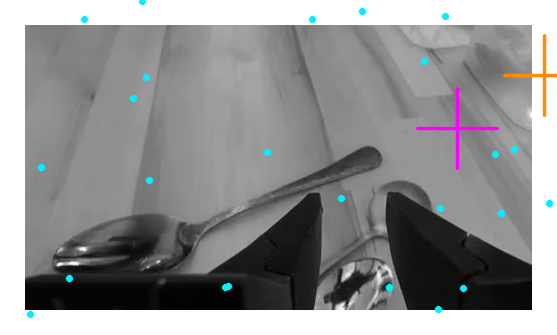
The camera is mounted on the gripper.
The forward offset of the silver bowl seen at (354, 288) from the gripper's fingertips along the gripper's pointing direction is 5 cm.
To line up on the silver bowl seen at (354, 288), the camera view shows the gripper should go down.
